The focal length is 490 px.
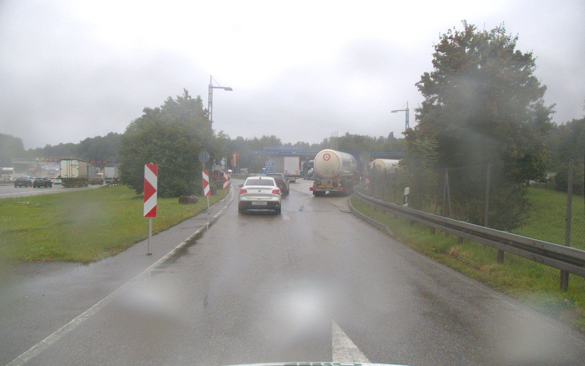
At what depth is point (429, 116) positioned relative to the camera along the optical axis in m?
24.2

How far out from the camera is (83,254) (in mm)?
9066

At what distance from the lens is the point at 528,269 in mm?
8232

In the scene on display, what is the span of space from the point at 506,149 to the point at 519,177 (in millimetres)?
2335

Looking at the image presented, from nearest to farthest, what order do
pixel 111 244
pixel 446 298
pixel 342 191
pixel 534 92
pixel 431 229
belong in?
pixel 446 298, pixel 111 244, pixel 431 229, pixel 534 92, pixel 342 191

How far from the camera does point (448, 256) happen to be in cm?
1023

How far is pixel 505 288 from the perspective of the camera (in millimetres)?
7390

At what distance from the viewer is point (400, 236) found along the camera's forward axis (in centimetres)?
1366

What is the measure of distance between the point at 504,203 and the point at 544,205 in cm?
5208

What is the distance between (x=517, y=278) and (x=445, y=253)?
2.81 m

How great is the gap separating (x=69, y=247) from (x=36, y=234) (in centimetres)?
300

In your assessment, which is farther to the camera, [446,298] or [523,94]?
[523,94]

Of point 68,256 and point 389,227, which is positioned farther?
point 389,227

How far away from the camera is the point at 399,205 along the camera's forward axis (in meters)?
16.9

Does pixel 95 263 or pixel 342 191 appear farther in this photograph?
pixel 342 191

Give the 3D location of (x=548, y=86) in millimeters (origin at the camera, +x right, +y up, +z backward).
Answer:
(12979, 4608, -25411)

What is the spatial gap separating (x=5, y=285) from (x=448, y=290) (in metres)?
6.33

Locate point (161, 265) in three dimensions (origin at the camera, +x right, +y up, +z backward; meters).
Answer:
(-2.62, -1.57, -9.46)

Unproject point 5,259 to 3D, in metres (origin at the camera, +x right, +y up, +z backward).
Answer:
(-4.87, -1.26, -8.21)

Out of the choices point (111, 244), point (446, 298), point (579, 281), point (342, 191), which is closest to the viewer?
point (446, 298)

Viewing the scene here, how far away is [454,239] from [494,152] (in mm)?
13551

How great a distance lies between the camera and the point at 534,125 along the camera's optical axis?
80.6 ft

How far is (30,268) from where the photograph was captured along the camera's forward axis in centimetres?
816
